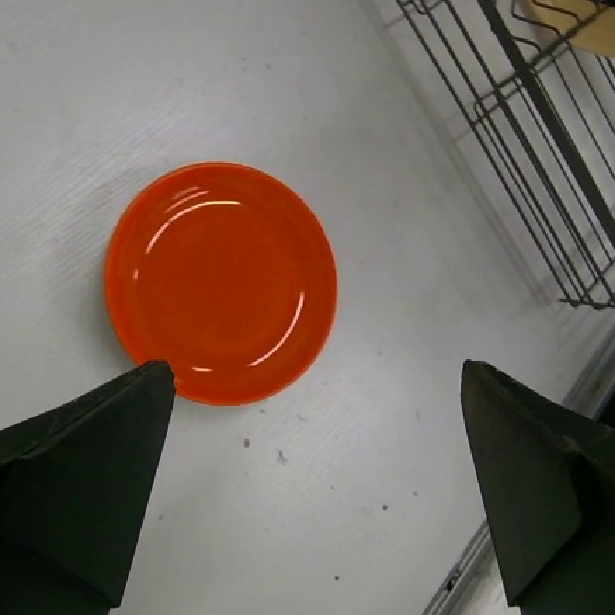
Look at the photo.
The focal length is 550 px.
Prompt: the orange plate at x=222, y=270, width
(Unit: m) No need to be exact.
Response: 0.15 m

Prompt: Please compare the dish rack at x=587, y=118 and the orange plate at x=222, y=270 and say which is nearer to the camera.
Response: The orange plate is nearer the lens.

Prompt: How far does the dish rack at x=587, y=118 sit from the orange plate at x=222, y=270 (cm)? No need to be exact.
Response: About 42 cm, straight-line.

